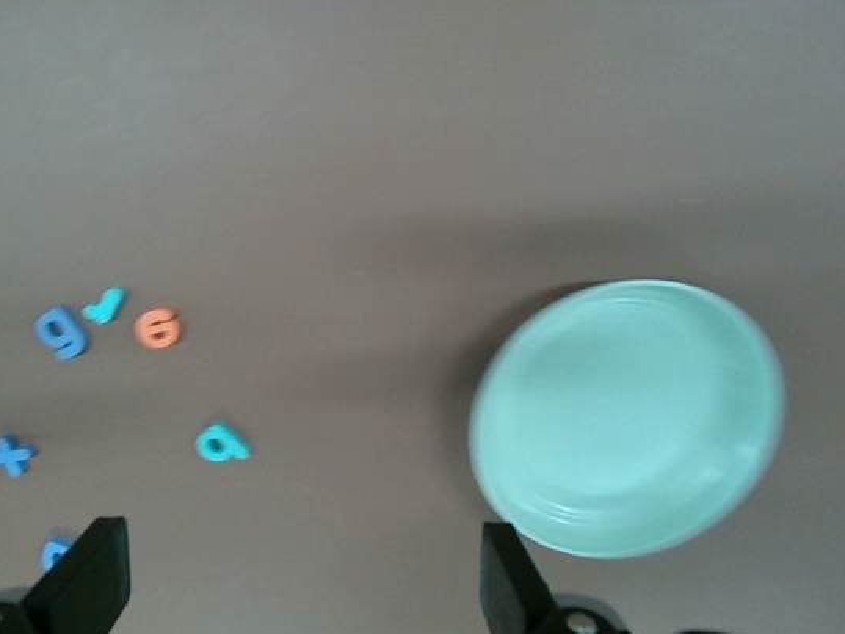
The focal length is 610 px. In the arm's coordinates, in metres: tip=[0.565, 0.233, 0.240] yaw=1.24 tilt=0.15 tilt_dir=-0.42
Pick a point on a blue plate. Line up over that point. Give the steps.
Blue plate: pixel (626, 410)
Where the gripper would land: (334, 311)
Error right in the picture ≈ 0.196 m
Error up in the picture ≈ -0.071 m
Picture right, in the arm's axes = (cos(yaw), sin(yaw)) = (cos(1.24), sin(1.24)) = (0.325, 0.946)
Picture up, in the arm's axes = (-sin(yaw), cos(yaw)) = (-0.946, 0.325)
Move = error right × picture right + error up × picture up = 0.196 × (0.325, 0.946) + (-0.071) × (-0.946, 0.325) = (0.131, 0.162) m
Goal = tip + move = (0.565, 0.233) + (0.131, 0.162) = (0.696, 0.395) m
Distance to move = √(0.131² + 0.162²) = 0.208 m
Lined up before moving (within 0.02 m)? 0.208 ≥ 0.02, so no
